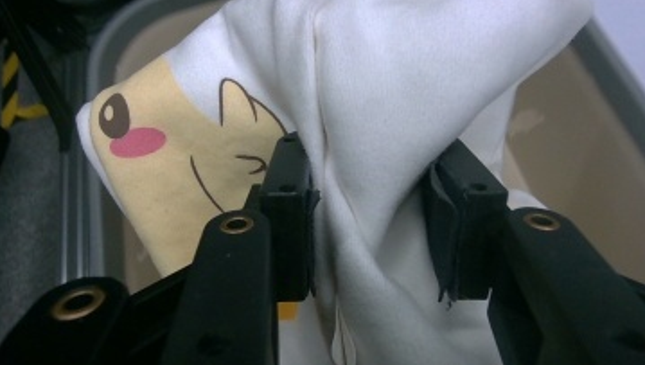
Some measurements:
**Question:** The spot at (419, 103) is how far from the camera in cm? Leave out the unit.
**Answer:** 9.4

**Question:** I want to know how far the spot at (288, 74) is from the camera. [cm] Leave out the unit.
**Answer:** 10.7

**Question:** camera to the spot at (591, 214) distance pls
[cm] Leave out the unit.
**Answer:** 20.2

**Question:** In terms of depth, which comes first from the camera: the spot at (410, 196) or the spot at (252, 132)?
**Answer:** spot at (410, 196)

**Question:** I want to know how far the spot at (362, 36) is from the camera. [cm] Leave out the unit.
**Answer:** 9.7

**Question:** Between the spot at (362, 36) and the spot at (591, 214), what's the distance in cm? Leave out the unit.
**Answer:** 17.9

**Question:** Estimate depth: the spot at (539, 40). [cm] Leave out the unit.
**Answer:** 9.3

